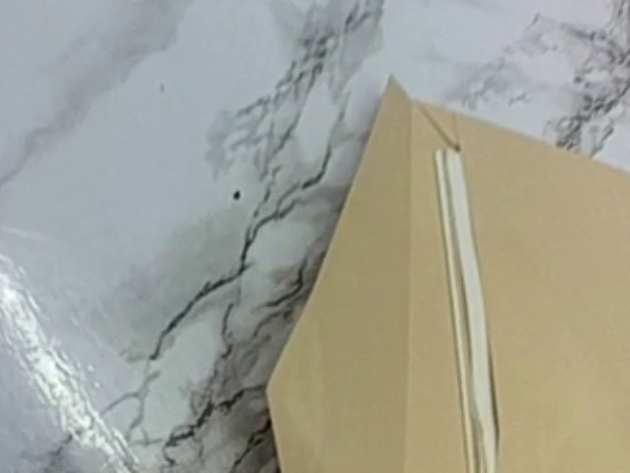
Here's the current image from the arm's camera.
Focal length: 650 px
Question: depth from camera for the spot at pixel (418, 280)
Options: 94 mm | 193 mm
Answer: 193 mm

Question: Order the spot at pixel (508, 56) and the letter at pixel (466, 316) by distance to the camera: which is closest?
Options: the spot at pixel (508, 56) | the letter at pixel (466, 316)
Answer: the letter at pixel (466, 316)

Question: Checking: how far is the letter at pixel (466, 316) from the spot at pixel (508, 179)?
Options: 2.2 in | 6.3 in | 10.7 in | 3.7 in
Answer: 2.2 in

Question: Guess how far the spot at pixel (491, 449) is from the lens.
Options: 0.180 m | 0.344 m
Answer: 0.180 m

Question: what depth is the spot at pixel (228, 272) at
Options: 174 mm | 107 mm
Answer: 174 mm

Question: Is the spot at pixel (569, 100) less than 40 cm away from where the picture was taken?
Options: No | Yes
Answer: Yes

